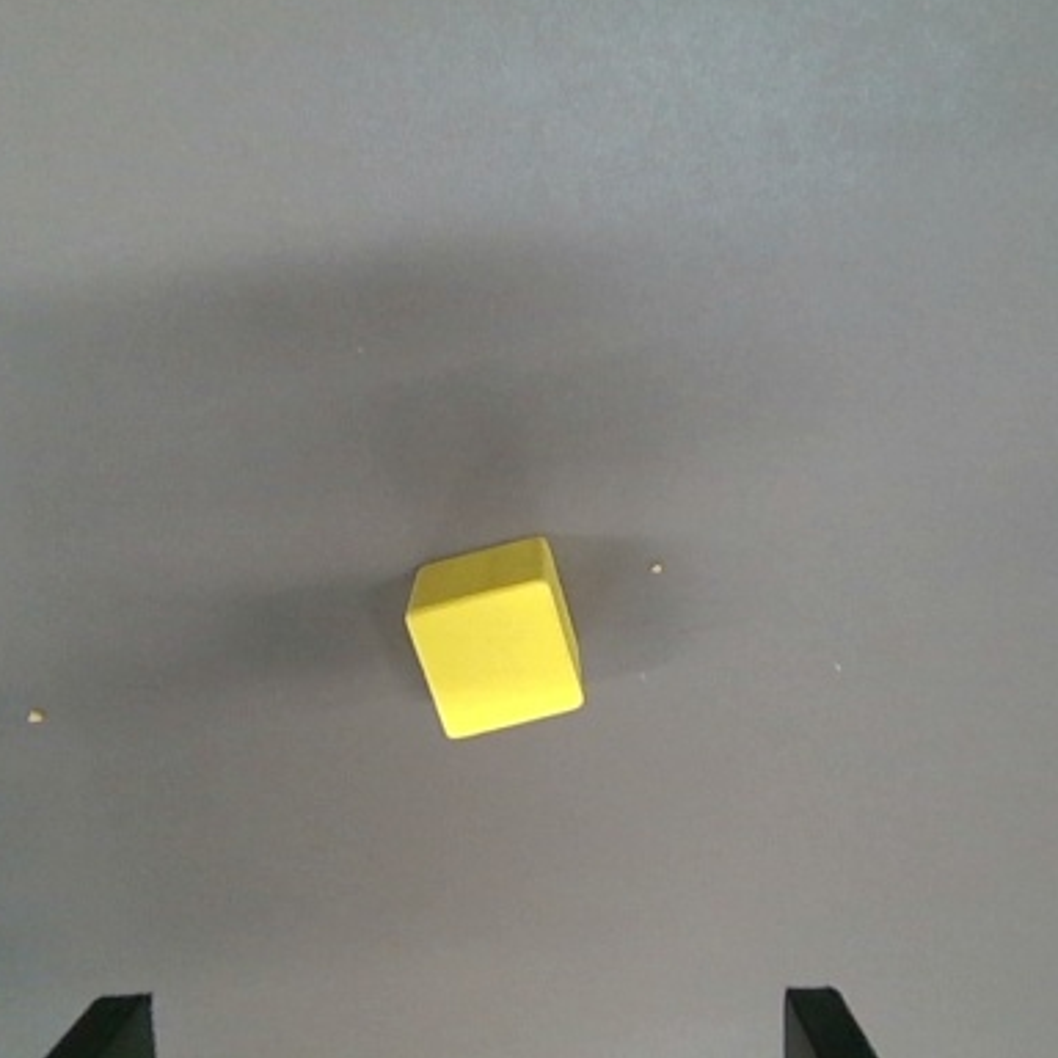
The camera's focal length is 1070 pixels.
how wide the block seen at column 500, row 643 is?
2.1 inches

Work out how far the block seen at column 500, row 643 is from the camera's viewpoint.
13.9 inches

